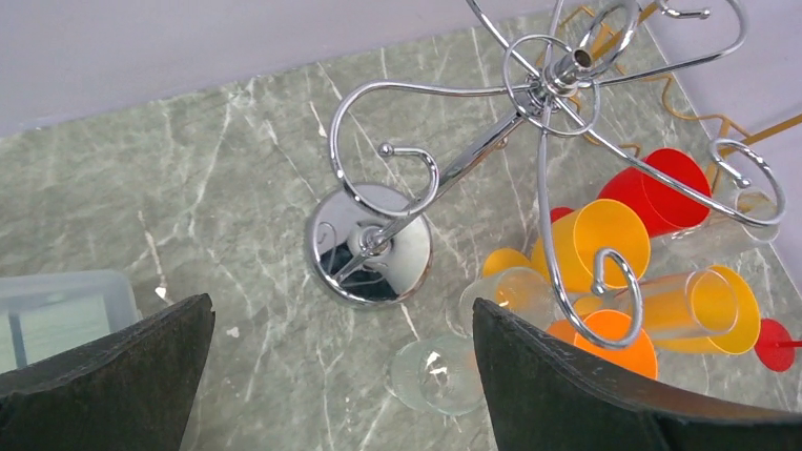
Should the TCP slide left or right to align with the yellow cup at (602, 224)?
right
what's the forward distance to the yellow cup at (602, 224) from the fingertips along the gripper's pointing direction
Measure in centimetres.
around 22.3 centimeters
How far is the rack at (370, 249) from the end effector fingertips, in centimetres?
around 34.0 centimeters
